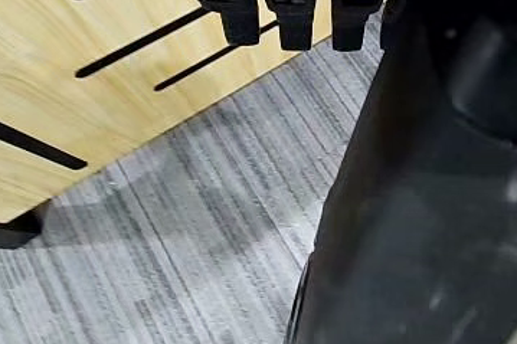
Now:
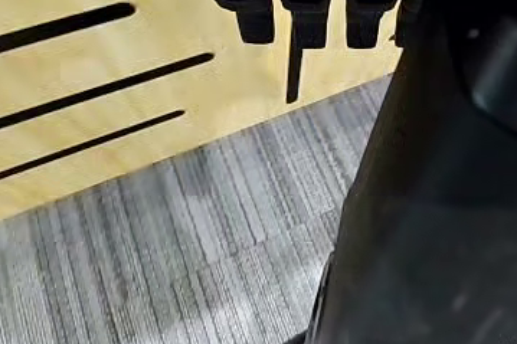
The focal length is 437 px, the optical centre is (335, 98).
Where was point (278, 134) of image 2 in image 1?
hidden
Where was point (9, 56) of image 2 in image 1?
out of view
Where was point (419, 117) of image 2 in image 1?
on the gripper
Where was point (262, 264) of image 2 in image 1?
hidden
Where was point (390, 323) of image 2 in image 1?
on the gripper
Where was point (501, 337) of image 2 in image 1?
on the gripper
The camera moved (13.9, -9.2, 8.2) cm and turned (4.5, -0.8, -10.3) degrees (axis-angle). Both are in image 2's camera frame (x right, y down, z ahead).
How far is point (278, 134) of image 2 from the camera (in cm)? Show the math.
Match in image 1: hidden, so can't triangulate
Depth by eye ≈ 70.1 cm
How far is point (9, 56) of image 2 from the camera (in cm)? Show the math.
Match in image 1: out of view, so can't triangulate
Depth by eye ≈ 28.2 cm
